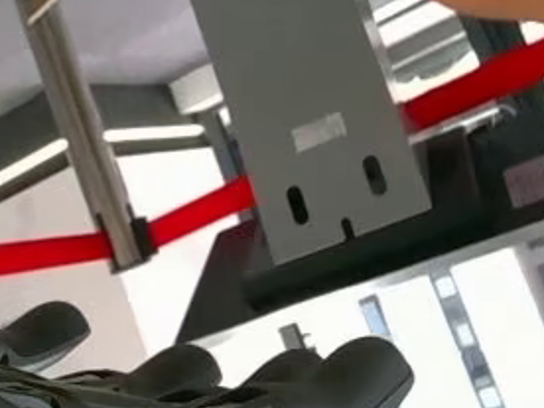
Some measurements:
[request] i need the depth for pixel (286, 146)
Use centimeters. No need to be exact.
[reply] 107 cm
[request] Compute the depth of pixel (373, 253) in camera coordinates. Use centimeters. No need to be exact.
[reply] 101 cm
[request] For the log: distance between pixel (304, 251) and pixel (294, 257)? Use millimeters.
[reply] 14 mm
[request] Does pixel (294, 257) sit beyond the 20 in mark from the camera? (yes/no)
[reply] yes
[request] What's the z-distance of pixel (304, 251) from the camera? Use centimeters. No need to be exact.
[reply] 104 cm
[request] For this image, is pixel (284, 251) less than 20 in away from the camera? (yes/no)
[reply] no
